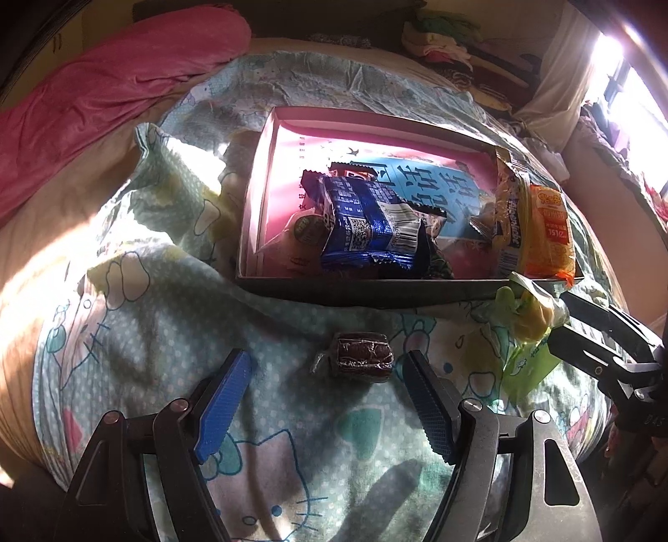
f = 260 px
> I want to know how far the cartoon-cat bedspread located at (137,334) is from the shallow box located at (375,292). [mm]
137 mm.
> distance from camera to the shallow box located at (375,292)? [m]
0.132 m.
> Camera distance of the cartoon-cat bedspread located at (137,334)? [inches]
4.6 in.
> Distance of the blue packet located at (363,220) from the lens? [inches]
4.6 in.
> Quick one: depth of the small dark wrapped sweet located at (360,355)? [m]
0.119 m.
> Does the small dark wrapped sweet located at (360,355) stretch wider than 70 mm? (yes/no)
No.
